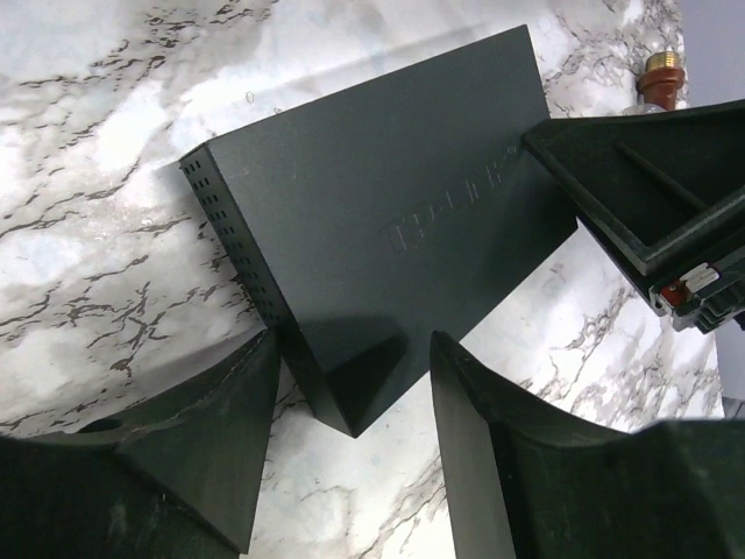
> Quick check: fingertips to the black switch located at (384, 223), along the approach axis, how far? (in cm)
2.9
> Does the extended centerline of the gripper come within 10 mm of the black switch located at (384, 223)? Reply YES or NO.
NO
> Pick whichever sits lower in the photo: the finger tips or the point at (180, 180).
the finger tips
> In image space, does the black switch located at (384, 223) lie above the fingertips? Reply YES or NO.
YES
